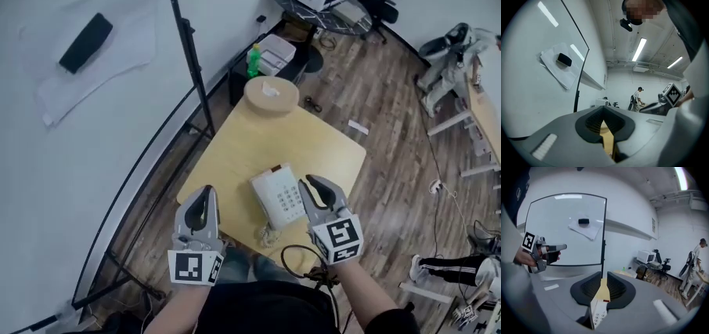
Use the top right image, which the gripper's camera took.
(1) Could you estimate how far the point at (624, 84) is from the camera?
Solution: Roughly 312.4 centimetres.
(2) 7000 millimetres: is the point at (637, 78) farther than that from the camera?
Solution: Nope.
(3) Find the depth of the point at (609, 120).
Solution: Roughly 8.1 centimetres.
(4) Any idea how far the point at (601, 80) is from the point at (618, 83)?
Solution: Roughly 161.3 centimetres.
